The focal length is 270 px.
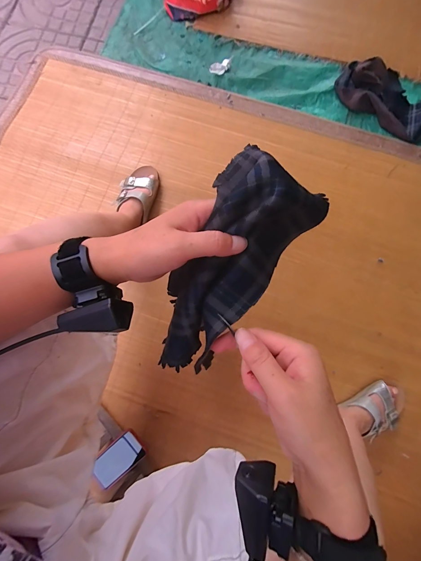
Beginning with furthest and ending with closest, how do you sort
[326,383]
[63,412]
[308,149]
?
[308,149] → [63,412] → [326,383]

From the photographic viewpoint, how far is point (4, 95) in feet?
3.079

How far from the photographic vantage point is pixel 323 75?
3.072 feet

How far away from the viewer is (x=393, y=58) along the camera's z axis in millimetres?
975

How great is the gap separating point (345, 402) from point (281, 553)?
2.052ft

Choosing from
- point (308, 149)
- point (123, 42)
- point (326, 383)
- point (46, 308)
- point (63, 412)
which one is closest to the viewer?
point (326, 383)

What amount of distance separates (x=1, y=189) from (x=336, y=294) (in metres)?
1.117

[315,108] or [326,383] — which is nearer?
[326,383]

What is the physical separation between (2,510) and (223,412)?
1.663 ft

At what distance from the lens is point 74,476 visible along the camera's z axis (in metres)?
0.411

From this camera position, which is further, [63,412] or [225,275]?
[63,412]

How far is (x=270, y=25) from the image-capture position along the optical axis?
0.986 meters

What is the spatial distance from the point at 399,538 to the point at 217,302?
37.44 inches

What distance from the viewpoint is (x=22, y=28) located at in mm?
985

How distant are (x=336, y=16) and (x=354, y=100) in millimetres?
398

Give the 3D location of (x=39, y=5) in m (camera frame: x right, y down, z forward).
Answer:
(-0.665, -1.071, 1.013)

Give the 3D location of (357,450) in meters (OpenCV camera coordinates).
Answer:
(0.304, 0.350, 0.555)

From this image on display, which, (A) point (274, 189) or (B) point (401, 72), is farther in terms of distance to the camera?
(B) point (401, 72)

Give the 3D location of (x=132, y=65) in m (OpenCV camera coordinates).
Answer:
(-0.280, -0.774, 0.943)

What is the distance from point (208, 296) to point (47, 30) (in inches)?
53.38

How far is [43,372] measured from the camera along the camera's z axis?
363 mm

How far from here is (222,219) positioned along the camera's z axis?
224 millimetres

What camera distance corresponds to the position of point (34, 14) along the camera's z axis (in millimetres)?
996
